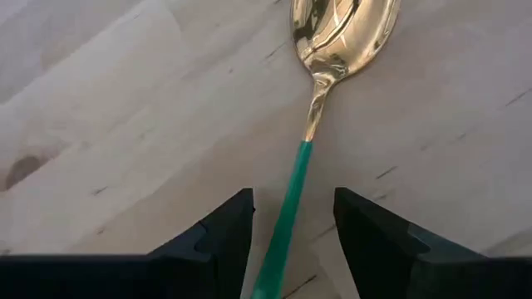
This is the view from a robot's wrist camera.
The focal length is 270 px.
Compute the left/right, up/down and forward/back components of the move to the teal handle at <293, 187>, in the hand frame.
0.0 centimeters left, 0.4 centimeters up, 0.1 centimeters forward

how much further does the gripper need to advance to be level with the gold spoon at <337, 41>
approximately 2.3 centimeters

Determine the left-right offset of the gold spoon at <337, 41> from the fingertips.
1.8 centimeters right

In the gripper's camera frame: up or down to point at the gold spoon at <337, 41>?
up

